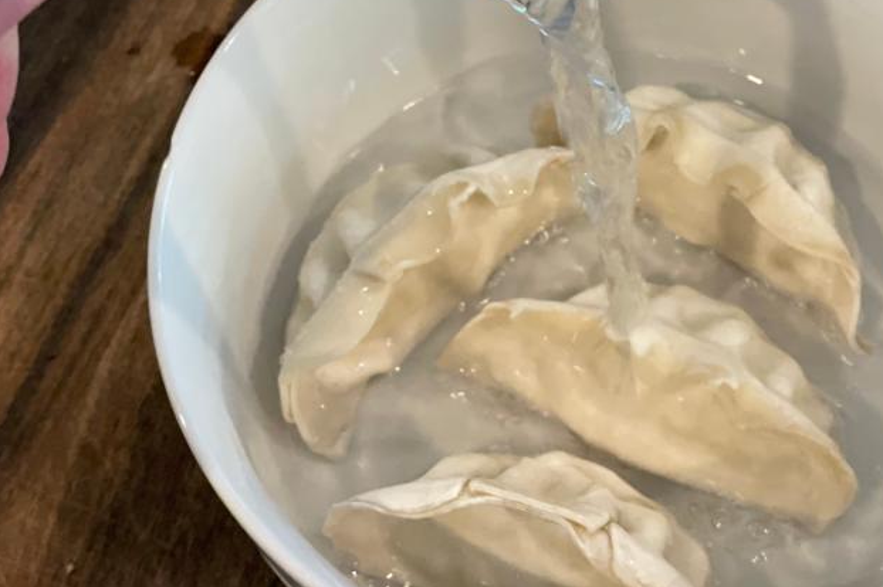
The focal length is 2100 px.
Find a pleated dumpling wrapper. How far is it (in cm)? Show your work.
Pixel: (669, 394)
Endpoints: (473, 318), (853, 474)
Apparent size = √((853 − 473)² + (474 − 318)²) = 411 px
Actual size ≈ 6.7 cm
Distance = focal length × actual size / apparent size = 2100 × 6.7 / 411 = 34.2 cm
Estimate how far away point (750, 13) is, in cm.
37.6
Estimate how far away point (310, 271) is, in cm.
35.8
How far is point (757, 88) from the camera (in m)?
0.390
